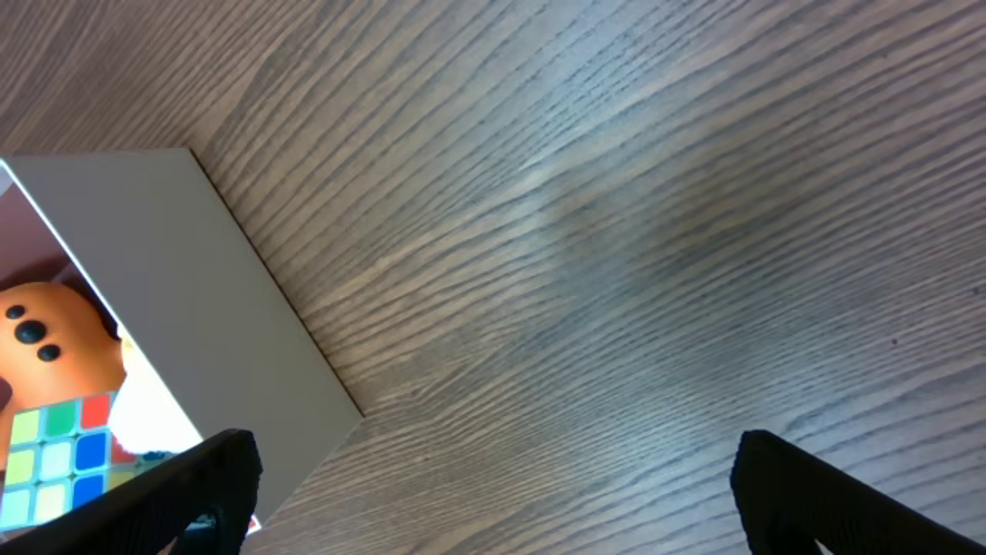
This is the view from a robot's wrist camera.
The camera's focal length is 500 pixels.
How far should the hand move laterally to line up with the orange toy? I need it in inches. Left by 10.0 inches
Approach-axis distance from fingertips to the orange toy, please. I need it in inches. About 6.8 inches
